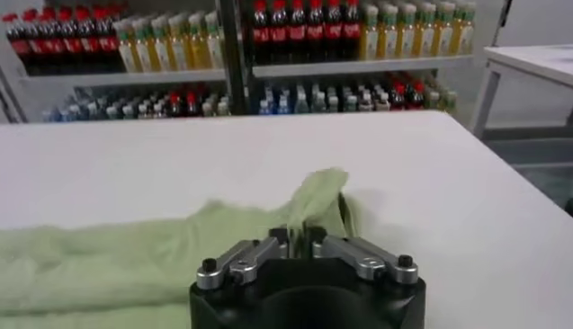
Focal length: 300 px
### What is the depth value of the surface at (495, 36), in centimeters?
Approximately 103.8cm

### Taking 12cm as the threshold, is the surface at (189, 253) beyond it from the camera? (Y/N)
Y

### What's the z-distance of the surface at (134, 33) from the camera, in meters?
Approximately 1.179m

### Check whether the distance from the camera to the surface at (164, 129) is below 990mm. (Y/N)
Y

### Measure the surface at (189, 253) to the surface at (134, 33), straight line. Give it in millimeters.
Approximately 1208mm

